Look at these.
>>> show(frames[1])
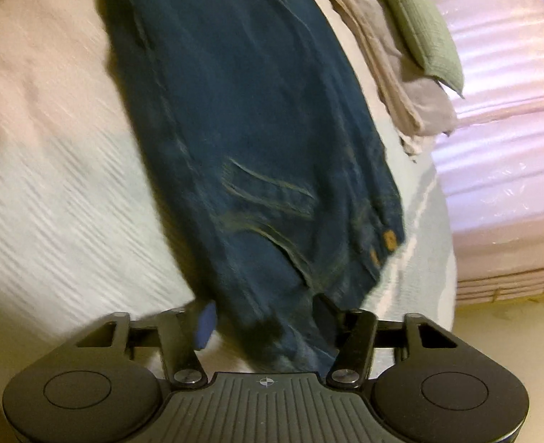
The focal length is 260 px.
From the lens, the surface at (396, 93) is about 63 cm away.
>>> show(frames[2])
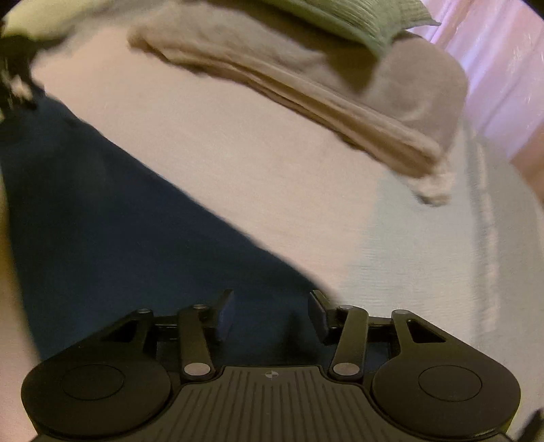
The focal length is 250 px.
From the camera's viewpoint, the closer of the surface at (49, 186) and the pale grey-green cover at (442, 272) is the surface at (49, 186).
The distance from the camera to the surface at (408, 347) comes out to 6 cm.
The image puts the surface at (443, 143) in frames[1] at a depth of 137 cm.
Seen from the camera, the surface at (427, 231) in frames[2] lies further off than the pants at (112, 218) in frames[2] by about 12 cm.
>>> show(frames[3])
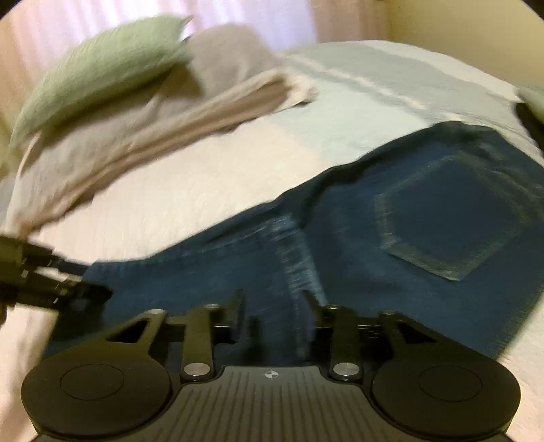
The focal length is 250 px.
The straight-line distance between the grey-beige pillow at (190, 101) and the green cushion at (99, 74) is 19 cm.
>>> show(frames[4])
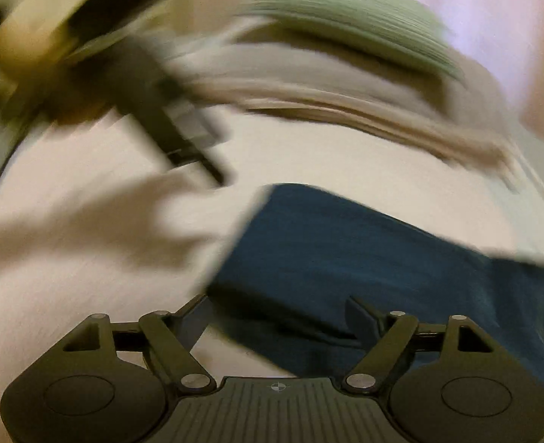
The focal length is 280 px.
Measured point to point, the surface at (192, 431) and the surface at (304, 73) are 52 cm apart.
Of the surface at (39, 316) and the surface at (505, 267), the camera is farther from the surface at (505, 267).
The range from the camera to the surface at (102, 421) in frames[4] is 4 cm.
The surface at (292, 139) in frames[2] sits 33 cm from the camera.
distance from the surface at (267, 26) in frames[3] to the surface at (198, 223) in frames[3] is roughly 136 cm
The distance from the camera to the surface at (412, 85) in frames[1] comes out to 63 cm.
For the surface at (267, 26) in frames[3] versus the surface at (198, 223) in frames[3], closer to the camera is the surface at (198, 223) in frames[3].
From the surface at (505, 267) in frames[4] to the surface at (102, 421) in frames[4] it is 37 cm.
